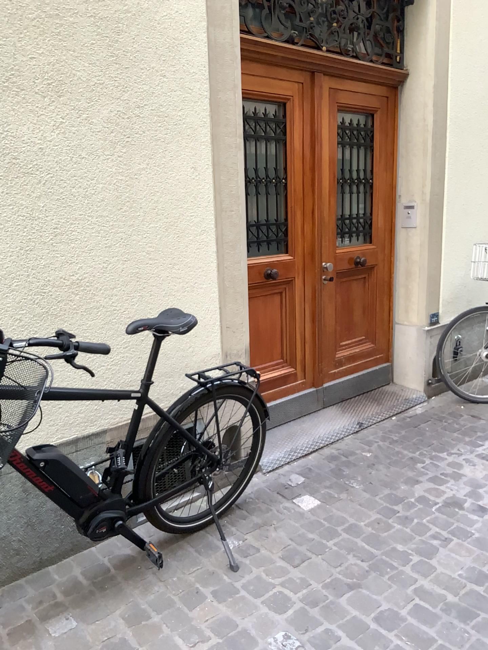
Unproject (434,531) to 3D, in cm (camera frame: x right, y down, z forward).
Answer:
(83, 91, 240)

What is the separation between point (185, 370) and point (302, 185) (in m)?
1.41

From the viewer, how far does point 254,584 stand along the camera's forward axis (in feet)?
6.84

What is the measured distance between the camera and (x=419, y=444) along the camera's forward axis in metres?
3.22

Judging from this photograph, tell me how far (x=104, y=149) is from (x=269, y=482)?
1.79 m

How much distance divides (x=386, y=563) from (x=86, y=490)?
4.00ft

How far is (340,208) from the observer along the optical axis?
360 cm

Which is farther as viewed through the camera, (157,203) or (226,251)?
(226,251)

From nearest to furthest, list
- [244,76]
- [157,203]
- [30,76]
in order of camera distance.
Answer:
1. [30,76]
2. [157,203]
3. [244,76]

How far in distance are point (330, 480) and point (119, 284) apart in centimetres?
149

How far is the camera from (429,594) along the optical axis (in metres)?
2.03

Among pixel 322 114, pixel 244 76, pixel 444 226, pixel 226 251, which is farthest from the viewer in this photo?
pixel 444 226

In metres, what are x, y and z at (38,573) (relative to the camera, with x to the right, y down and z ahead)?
(-0.83, 1.00, 2.18)

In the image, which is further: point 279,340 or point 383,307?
point 383,307

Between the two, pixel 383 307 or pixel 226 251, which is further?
pixel 383 307

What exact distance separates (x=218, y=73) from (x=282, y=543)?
2.09 meters

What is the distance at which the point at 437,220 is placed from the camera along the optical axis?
12.6 ft

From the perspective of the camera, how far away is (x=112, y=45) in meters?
2.11

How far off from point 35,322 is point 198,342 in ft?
2.61

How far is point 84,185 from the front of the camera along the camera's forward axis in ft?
6.96

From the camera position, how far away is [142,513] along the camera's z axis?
222 cm

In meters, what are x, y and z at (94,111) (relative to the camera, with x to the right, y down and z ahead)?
(-0.58, -0.82, 2.10)

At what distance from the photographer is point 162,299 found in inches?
96.0
